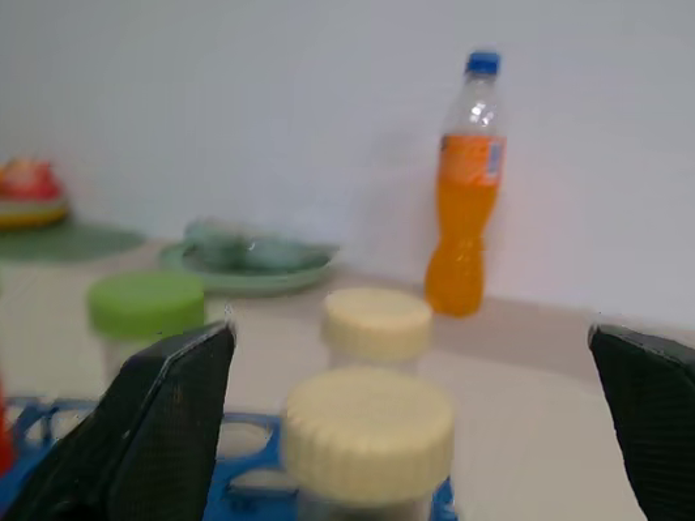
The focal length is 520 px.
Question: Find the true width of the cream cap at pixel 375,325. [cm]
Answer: 3.2 cm

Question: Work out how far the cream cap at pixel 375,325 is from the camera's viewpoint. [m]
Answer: 0.146 m

